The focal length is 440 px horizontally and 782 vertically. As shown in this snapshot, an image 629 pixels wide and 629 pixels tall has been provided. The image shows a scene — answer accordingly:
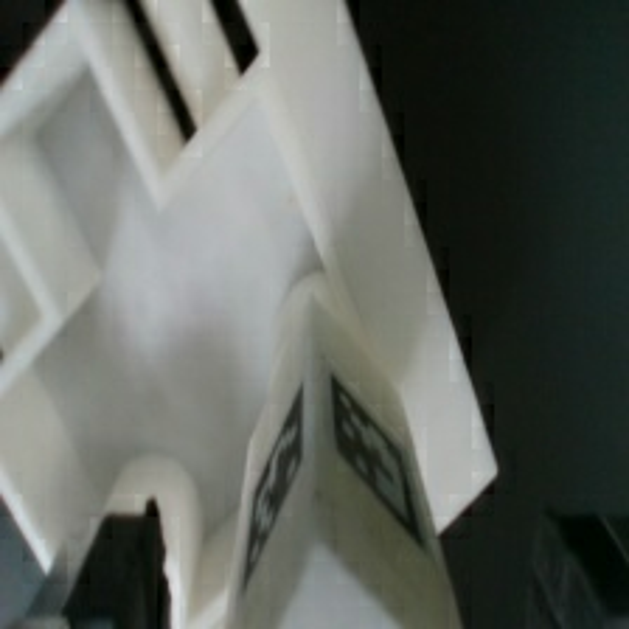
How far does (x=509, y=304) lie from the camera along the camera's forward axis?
0.170m

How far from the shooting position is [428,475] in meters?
0.140

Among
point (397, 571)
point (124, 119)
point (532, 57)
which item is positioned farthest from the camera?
point (532, 57)

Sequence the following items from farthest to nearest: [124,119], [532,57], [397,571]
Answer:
[532,57]
[124,119]
[397,571]

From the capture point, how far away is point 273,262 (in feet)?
0.534

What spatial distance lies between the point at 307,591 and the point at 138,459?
0.131 metres

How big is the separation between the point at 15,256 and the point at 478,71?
0.500 ft

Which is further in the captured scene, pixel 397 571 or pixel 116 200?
pixel 116 200

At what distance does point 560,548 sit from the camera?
0.257ft

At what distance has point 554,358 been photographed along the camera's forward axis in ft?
0.574

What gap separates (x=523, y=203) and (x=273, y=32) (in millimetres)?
100

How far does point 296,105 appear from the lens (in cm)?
12.2

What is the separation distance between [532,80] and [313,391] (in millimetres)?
110

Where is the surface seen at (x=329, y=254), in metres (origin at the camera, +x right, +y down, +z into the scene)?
(0.003, -0.009, 0.130)

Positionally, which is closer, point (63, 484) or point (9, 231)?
point (9, 231)

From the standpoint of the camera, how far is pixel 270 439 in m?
0.115

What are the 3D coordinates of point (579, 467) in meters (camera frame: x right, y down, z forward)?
(0.108, 0.037, 0.184)

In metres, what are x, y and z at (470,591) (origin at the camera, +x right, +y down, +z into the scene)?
(0.065, 0.068, 0.192)

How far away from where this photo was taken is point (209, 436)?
17.5 centimetres

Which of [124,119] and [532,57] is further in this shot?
[532,57]

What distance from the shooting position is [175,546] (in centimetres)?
15.7

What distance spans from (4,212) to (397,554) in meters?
0.125

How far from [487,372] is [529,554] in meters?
0.054
